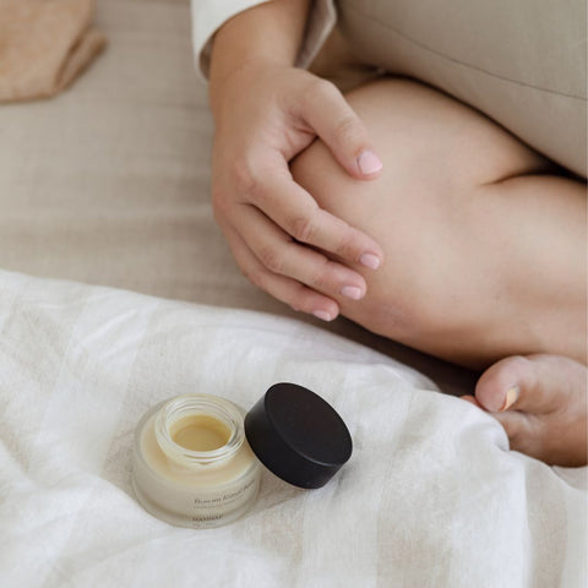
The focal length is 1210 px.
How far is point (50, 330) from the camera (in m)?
0.623
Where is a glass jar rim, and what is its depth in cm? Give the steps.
Position in the image: (203, 408)
Endpoints: (154, 429), (243, 426)
Size in the image = √((243 - 154)² + (429 - 426)²) = 89 px
True size ≈ 4.2 cm
Depth = focal length × true size / size in the image = 1210 × 4.2 / 89 = 57.1 cm
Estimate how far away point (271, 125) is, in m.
0.688
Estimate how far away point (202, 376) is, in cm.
62.5
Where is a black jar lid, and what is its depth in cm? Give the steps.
Position in the image: (298, 435)
Endpoints: (259, 401), (337, 471)
Size in the image = √((337 - 259)² + (471 - 401)²) = 105 px
True size ≈ 5.0 cm
Depth = focal length × true size / size in the image = 1210 × 5.0 / 105 = 57.6 cm
